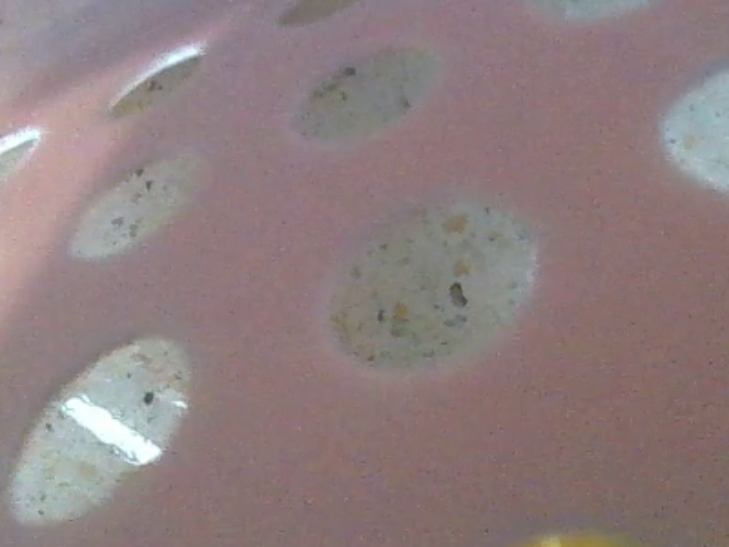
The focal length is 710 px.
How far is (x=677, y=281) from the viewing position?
0.08 metres

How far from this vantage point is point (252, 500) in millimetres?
75

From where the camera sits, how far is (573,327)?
8.1cm

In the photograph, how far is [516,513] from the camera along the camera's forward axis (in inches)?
2.82

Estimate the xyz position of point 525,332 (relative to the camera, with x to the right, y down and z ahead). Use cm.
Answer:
(1.9, 0.7, 8.3)

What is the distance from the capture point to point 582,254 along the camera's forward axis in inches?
3.39

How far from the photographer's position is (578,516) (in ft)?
0.23

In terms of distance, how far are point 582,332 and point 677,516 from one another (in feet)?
0.07

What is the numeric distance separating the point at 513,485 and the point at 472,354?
18 millimetres

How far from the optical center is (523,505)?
72 mm

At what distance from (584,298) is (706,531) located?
2.9 cm

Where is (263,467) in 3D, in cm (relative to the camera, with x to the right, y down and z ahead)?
(-1.1, 2.2, 8.3)

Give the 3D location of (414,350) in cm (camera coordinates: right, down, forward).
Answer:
(0.6, 0.9, 8.9)

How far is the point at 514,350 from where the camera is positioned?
82 millimetres

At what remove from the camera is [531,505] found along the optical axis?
0.07 meters
